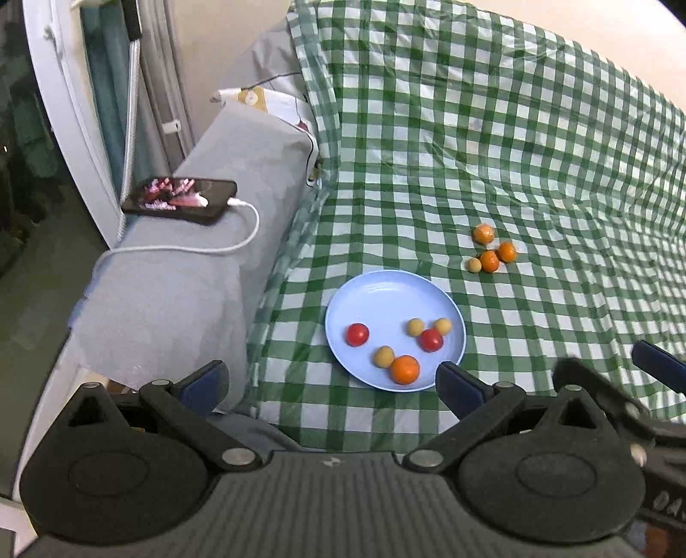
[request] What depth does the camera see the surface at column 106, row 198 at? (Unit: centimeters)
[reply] About 83.9 centimeters
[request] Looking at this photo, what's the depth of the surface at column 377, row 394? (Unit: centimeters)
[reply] About 38.6 centimeters
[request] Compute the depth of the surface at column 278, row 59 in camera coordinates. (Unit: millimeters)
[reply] About 558 millimeters
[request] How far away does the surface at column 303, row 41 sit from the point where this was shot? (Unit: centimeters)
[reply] About 52.2 centimeters
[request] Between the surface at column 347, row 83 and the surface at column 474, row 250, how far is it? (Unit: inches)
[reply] About 17.4 inches
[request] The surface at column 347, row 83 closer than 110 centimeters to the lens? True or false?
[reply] True
